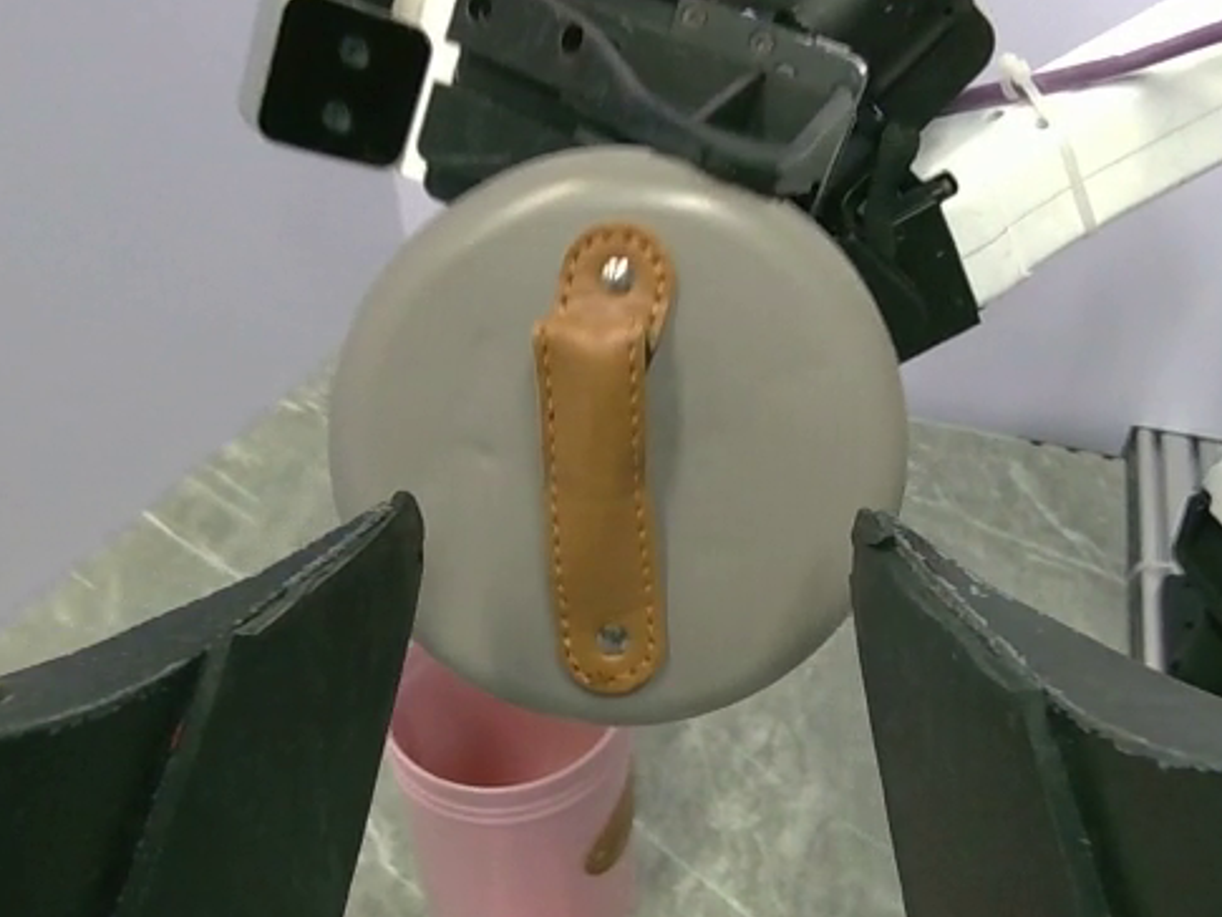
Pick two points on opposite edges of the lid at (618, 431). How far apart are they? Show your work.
Real span: about 9.8 cm
Opposite edges: (514, 702), (714, 182)
Apparent span = sqrt((714 - 514)^2 + (702 - 182)^2) = 557 px
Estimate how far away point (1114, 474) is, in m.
0.79
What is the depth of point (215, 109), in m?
0.74
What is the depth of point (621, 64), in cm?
20.5
